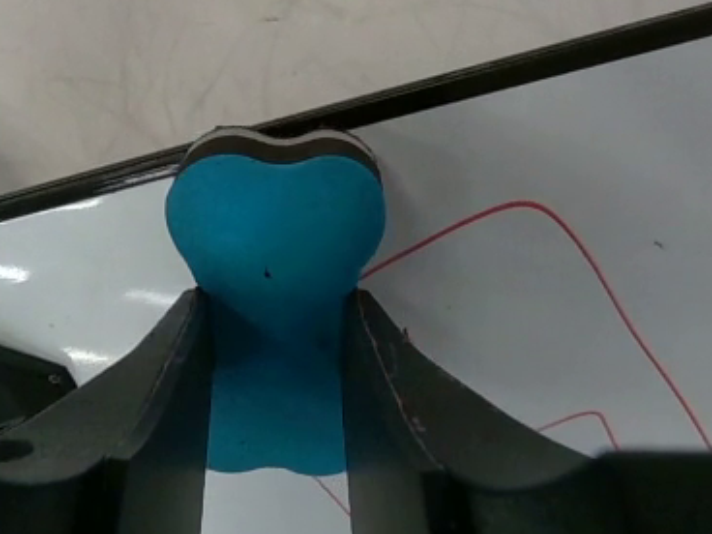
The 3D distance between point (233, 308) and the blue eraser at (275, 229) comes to 0.8 inches.
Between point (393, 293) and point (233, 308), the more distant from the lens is point (393, 293).
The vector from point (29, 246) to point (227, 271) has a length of 2.9 inches.
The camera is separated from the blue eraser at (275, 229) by 5.2 inches.
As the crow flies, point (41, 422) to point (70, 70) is 13.0 inches.
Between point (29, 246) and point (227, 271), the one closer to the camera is point (227, 271).
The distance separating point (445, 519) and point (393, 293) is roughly 5.0 inches.
